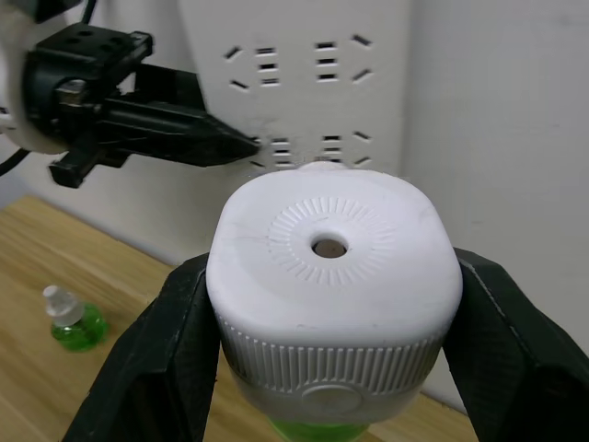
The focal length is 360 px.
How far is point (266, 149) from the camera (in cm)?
19.4
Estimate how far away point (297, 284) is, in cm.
7.3
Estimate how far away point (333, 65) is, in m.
0.161
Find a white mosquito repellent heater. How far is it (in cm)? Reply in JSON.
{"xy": [331, 266], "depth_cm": 7.8}
